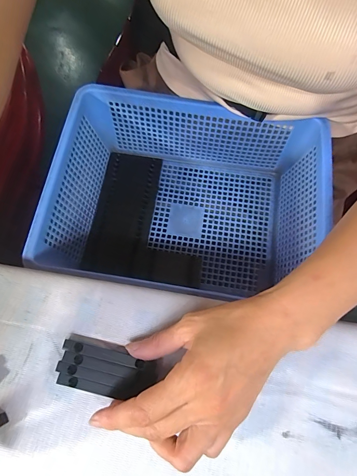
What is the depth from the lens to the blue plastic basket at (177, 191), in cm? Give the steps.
Opposite edges: (46, 176), (331, 221)
True span across the view ≈ 35.8 cm
Span in the image = √((331 - 46)² + (221 - 176)²) = 289 px
Focal length ≈ 290 px
Distance = focal length · true span / span in the image = 290 · 35.8 / 289 = 35.9 cm
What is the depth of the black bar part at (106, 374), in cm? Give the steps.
Opposite edges: (56, 368), (141, 374)
True span across the view ≈ 6.6 cm
Span in the image = √((141 - 56)² + (374 - 368)²) = 85 px
Distance = focal length · true span / span in the image = 290 · 6.6 / 85 = 22.5 cm
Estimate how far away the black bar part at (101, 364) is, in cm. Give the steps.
Opposite edges: (59, 361), (137, 369)
True span across the view ≈ 6.2 cm
Span in the image = √((137 - 59)² + (369 - 361)²) = 78 px
Distance = focal length · true span / span in the image = 290 · 6.2 / 78 = 23.1 cm
